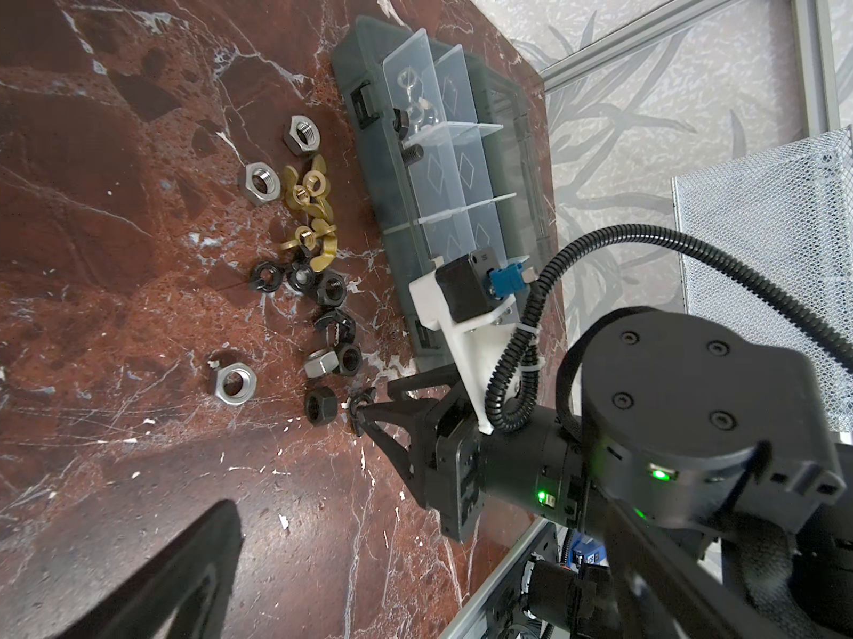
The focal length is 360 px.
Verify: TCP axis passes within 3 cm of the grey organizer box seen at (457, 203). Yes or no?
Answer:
No.
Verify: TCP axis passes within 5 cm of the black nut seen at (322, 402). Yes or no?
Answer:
No.
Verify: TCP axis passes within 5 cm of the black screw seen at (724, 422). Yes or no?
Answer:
No.
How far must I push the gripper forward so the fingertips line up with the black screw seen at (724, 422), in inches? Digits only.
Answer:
1.0
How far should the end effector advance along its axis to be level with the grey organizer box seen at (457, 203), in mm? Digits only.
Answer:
291
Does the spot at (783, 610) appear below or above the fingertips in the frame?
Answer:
Below.
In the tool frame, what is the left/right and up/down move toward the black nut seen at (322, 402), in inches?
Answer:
left by 2.7 / down by 3.0
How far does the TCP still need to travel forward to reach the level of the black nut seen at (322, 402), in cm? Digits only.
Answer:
14.0
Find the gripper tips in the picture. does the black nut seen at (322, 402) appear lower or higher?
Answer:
Higher.
